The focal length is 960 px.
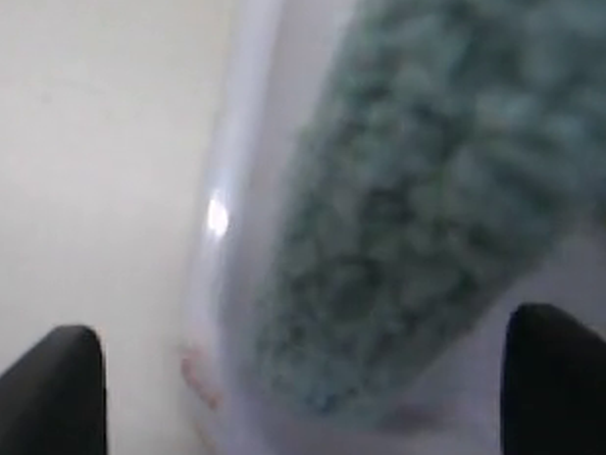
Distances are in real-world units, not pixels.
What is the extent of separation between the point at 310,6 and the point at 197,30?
2.0cm

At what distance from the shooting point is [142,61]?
16.8 centimetres

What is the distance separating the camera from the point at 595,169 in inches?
2.66

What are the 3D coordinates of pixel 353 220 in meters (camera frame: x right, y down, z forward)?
(0.005, -0.001, 0.093)

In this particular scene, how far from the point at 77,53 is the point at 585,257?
0.093 m

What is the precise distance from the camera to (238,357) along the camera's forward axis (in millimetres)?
162

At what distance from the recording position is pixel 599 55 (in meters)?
0.061

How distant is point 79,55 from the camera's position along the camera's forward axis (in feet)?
0.557

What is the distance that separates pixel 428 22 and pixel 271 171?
0.095 m

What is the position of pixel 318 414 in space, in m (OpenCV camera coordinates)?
(0.002, 0.027, 0.141)

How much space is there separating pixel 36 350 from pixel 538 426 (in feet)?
0.183

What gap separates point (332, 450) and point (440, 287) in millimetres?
74

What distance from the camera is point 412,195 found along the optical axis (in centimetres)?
8.3

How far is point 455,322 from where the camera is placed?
0.100m

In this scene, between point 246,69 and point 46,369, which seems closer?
point 46,369

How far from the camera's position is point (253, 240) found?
16.4 cm

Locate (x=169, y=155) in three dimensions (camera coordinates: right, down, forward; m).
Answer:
(-0.023, -0.012, 0.167)

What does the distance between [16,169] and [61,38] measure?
0.98 inches

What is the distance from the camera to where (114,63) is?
0.169m

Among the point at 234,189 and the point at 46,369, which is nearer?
the point at 46,369

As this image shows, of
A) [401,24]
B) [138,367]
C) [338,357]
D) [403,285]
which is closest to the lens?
[401,24]

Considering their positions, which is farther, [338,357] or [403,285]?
[338,357]

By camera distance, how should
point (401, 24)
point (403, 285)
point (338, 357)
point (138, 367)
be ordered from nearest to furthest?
point (401, 24) → point (403, 285) → point (338, 357) → point (138, 367)
